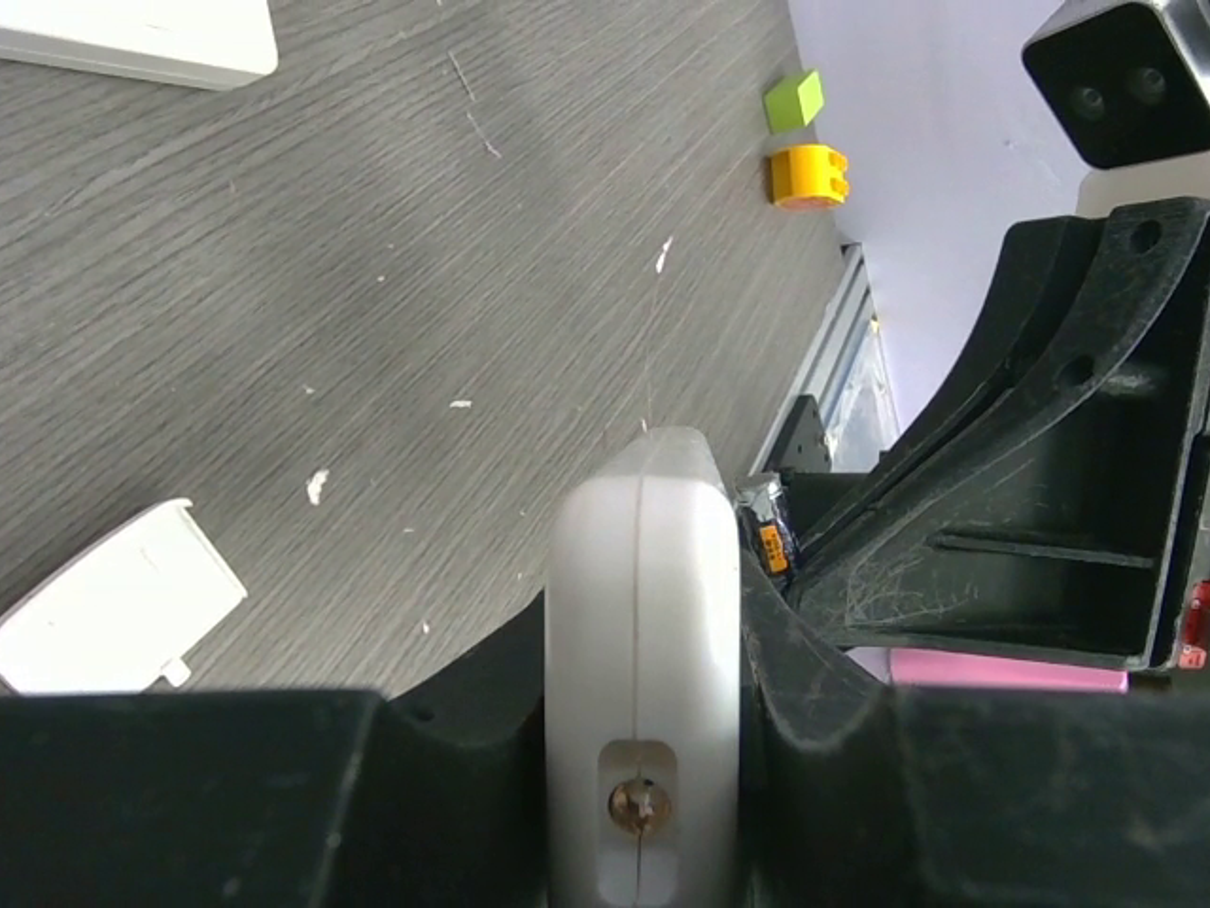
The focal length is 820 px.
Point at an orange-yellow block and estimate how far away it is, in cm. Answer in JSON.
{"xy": [808, 165], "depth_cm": 52.4}
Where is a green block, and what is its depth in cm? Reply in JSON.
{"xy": [796, 103], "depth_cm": 52.9}
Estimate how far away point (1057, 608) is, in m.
0.18
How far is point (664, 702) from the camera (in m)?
0.06
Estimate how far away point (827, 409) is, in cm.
63.2
